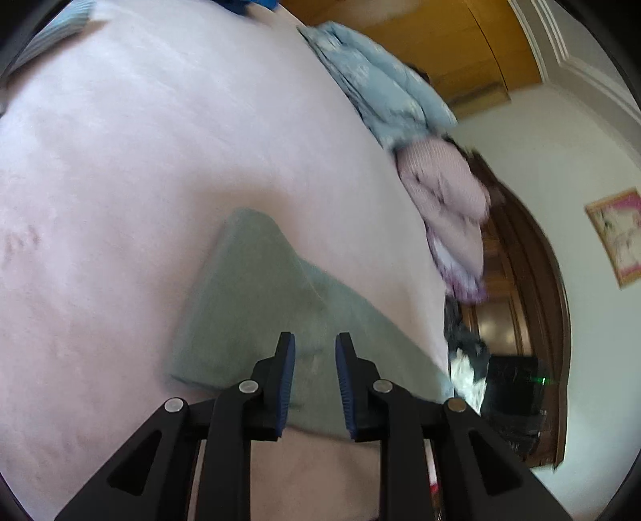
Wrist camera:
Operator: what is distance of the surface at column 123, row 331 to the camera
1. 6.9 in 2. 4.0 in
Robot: 2. 4.0 in
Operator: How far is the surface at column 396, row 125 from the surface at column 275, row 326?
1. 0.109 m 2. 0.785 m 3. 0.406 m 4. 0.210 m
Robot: 2. 0.785 m
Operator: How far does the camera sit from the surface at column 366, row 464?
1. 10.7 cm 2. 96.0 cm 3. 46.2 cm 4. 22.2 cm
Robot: 4. 22.2 cm
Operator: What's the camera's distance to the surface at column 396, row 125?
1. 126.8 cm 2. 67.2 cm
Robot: 2. 67.2 cm
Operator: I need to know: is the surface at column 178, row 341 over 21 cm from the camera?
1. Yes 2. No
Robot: 2. No
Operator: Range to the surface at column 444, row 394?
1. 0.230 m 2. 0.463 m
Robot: 2. 0.463 m
